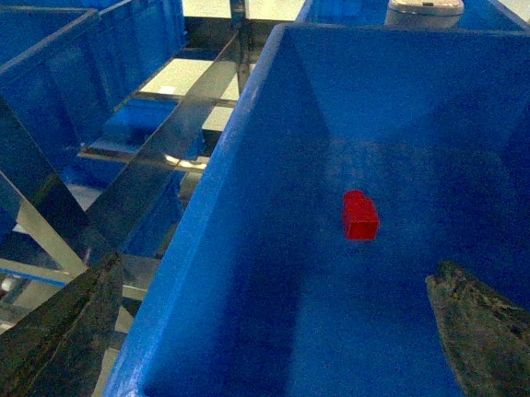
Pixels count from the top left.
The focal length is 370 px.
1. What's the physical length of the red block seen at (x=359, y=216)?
5.9 centimeters
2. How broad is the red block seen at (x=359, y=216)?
4.0 centimeters
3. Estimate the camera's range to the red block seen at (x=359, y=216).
41.2 centimeters
